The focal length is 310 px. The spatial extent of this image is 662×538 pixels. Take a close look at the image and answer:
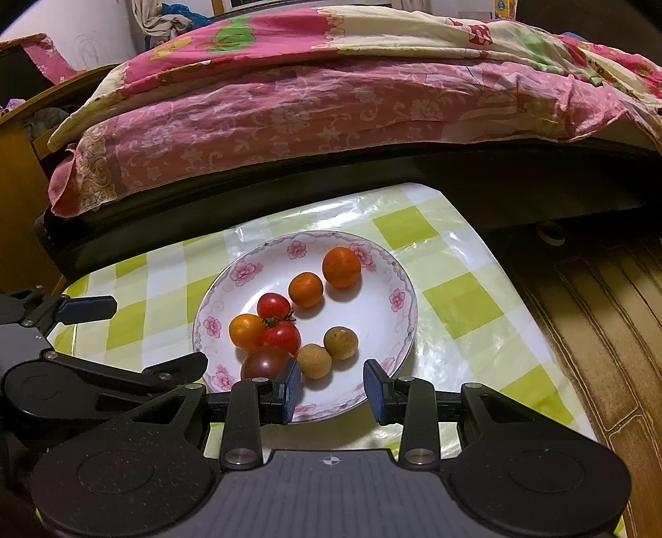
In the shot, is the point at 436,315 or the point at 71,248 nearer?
the point at 436,315

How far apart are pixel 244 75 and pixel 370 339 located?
0.338m

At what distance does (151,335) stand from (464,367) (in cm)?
30.4

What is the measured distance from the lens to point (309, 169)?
0.349m

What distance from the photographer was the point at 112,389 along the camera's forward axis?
11.0 centimetres

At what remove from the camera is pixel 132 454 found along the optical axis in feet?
0.157

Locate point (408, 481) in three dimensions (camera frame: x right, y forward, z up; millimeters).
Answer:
(14, 49, -36)

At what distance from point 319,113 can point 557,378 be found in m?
0.359

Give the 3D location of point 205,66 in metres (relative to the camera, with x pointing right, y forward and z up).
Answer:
(-0.157, 0.273, 0.275)

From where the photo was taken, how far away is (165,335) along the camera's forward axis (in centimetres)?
28.2

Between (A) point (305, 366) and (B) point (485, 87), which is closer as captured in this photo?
(A) point (305, 366)

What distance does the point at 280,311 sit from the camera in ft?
0.835

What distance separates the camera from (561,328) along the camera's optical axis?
1.735 ft

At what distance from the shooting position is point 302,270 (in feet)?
0.990

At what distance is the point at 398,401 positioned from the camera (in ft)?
0.313

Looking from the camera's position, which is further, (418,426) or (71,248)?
(71,248)

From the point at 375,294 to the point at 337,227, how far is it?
0.111 meters
